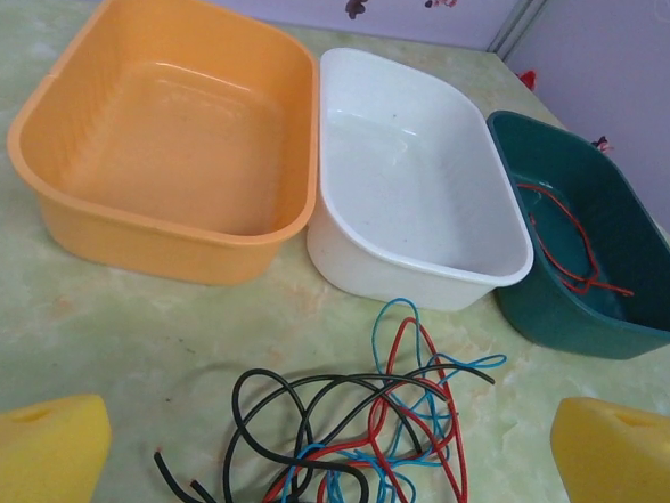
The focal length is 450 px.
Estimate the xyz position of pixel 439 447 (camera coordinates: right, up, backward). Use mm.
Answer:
(61, -115, -264)

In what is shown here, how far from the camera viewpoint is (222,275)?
0.874 feet

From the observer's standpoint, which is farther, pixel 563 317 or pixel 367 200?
pixel 367 200

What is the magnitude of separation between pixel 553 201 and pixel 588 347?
0.676ft

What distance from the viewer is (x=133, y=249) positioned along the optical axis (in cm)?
24.1

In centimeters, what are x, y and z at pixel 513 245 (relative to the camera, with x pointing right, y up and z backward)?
(13.1, 0.4, -33.2)

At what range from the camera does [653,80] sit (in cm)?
61.9

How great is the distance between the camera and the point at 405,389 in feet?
0.954

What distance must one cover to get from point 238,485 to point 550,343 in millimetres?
253

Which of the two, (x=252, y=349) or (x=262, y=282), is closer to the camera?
(x=252, y=349)

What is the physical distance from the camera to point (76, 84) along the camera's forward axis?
0.915 ft

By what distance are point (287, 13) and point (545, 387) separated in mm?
510

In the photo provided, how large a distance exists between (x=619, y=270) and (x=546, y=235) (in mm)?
72

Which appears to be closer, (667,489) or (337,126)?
(667,489)

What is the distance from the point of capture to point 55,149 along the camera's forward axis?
0.857 ft

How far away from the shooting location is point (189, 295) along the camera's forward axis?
274mm

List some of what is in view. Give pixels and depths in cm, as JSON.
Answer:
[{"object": "worktop", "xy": [98, 321], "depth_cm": 24.4}]

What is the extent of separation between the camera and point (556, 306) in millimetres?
316
